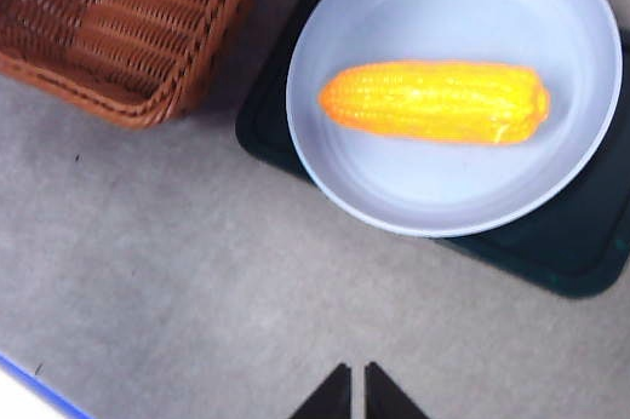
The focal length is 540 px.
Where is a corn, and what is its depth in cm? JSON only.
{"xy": [436, 102], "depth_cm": 30.8}
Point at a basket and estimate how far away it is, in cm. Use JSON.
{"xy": [103, 32], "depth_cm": 43.1}
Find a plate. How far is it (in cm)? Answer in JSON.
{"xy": [358, 32], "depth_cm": 36.9}
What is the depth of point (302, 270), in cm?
35.6
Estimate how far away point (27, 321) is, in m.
0.40
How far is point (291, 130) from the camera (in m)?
0.34
